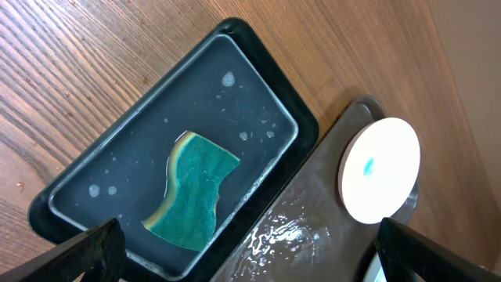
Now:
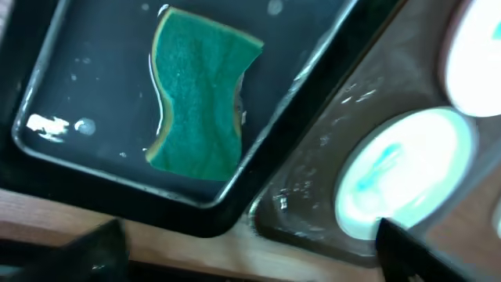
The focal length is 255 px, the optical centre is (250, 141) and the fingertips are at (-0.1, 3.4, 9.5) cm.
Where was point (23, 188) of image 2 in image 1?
[48, 236]
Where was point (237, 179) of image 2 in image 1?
[205, 253]
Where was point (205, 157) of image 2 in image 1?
[191, 229]
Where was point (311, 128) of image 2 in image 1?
[262, 218]
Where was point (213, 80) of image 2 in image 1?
[207, 177]
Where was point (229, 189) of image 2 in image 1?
[197, 263]
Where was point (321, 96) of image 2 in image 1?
[269, 196]
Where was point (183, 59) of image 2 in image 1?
[195, 161]
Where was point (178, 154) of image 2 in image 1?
[173, 225]
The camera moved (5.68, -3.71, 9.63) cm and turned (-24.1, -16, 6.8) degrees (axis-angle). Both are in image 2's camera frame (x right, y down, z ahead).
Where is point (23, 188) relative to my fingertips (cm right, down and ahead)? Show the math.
In image 1: (48, 236)
Lens distortion: small
With the camera's turn undone = (48, 236) rotated by (24.1, 16, -6.8) degrees = (158, 134)
Disparity in x = 158 - 23 = 135 px
Pixels from centre = 158 - 250 = -92 px
Depth = (focal length × move right - pixels from centre × move ahead) / disparity = (255 × 5.68 - (-92) × 9.63) / 135 = (1448.4 - (-885.96)) / 135 = 2334.36 / 135 = 17.3 cm
Right of the camera ≈ -15.7 cm
Down from the camera ≈ 3.2 cm
Offset = (right, down, depth) - fingertips = (-15.7, 3.2, 17.3) - (-0.1, 3.4, 9.5) = (-15.6, -0.2, 7.8) cm
Would the fingertips close on that exact spot? no
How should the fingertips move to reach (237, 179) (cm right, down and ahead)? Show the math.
In image 1: (205, 253)
Lens distortion: small
With the camera's turn undone = (205, 253) rotated by (24.1, 16, -6.8) degrees = (285, 139)
Disparity in x = 285 - 237 = 48 px
Pixels from centre = 285 - 250 = 35 px
Depth = (focal length × move right - pixels from centre × move ahead) / disparity = (255 × 5.68 - 35 × 9.63) / 48 = (1448.4 - 337.05) / 48 = 1111.35 / 48 = 23.2 cm
Right of the camera = (x - centre x) × depth / focal length = (237 - 250) × 23.2 / 255 = -1.2 cm
Down from the camera = (y - centre y) × depth / focal length = (179 - 141) × 23.2 / 255 = 3.5 cm
Offset = (right, down, depth) - fingertips = (-1.2, 3.5, 23.2) - (-0.1, 3.4, 9.5) = (-1.1, 0.1, 13.7) cm
Would the fingertips close on that exact spot? no
